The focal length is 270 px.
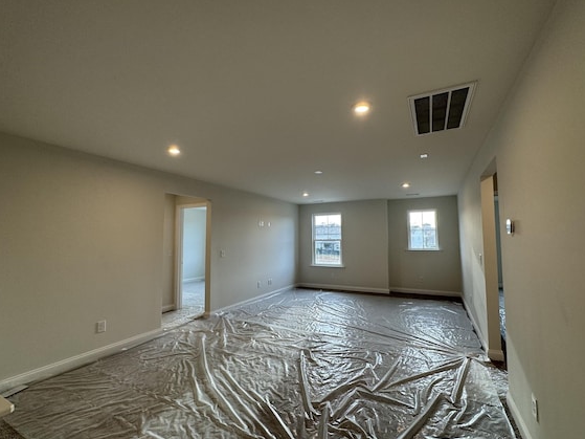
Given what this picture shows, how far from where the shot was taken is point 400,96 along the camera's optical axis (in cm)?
190

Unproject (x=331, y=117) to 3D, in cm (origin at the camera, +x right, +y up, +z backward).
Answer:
(33, 84, -221)

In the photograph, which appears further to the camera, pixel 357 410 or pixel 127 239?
pixel 127 239

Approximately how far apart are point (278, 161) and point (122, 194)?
207 cm

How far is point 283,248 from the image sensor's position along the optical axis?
7.02m

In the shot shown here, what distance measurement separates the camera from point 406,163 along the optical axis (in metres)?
3.60

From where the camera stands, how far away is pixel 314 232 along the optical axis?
7.68 meters

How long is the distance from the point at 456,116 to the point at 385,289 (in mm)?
5276

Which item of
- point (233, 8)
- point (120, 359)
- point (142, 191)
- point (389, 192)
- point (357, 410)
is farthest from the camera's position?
point (389, 192)

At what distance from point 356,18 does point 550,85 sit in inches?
38.5

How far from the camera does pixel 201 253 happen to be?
351 inches

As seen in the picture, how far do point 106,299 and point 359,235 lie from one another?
18.3 ft

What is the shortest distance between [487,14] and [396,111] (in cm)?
92

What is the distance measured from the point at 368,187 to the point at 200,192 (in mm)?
3153

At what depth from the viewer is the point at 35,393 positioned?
95.8 inches

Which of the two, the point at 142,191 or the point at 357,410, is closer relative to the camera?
the point at 357,410

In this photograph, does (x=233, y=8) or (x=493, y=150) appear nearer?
(x=233, y=8)

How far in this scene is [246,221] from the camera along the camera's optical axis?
5.69 metres

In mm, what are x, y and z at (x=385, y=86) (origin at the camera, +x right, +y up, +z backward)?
(623, 883, -1769)

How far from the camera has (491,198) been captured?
3.09 metres

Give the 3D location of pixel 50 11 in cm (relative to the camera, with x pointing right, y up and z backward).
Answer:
(-106, 92, -120)

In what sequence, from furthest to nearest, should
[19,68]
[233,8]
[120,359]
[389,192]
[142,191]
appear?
[389,192] → [142,191] → [120,359] → [19,68] → [233,8]

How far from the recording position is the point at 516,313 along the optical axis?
1938 mm
